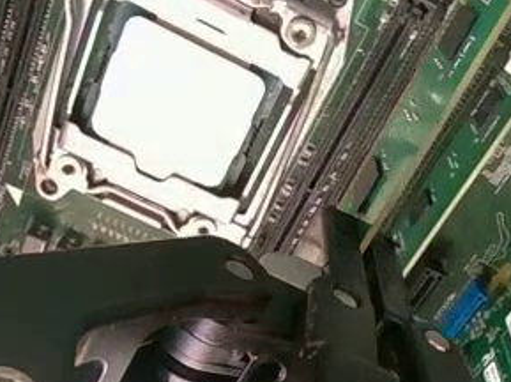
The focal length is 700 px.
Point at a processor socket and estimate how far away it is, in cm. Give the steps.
Position in the image: (191, 82)
Opposite edges: (67, 20), (305, 137)
Apparent size = √((305 − 67)² + (137 − 20)²) = 265 px
True size ≈ 7.6 cm
Depth = focal length × true size / apparent size = 700 × 7.6 / 265 = 20.1 cm
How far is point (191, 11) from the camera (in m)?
0.192
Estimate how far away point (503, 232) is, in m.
0.229
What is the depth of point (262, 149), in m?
0.214
